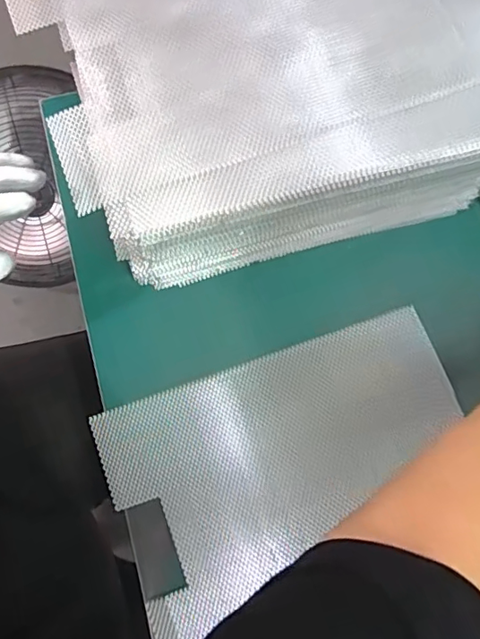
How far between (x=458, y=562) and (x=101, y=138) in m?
0.341

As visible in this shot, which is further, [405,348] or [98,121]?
[405,348]

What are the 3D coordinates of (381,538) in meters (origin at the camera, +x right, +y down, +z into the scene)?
(0.071, 0.117, 0.323)

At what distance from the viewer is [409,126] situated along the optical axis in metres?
0.415

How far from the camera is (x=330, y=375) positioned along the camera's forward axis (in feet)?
1.738

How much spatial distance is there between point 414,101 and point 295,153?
0.339 feet

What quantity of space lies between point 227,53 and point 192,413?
1.053ft

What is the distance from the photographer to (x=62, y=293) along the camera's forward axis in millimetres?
1192

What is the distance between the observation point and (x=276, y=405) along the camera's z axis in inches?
20.36

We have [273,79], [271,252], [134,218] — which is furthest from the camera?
[271,252]

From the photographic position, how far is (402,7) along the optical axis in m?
0.428

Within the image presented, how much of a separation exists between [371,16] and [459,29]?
7.0 cm

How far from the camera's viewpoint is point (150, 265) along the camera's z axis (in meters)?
0.462

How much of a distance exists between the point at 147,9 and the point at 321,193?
0.682 ft

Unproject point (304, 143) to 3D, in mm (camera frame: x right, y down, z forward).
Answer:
(44, -138, 399)

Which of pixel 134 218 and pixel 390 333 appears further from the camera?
pixel 390 333

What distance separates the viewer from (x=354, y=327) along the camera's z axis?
0.540m

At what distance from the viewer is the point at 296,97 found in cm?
40.7

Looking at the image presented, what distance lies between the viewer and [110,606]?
0.298m

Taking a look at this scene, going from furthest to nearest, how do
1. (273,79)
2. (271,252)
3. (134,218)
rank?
(271,252) > (273,79) > (134,218)

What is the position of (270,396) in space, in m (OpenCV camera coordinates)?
(0.021, 0.068, 0.518)

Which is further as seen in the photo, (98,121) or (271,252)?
(271,252)

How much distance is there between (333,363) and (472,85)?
26.2cm
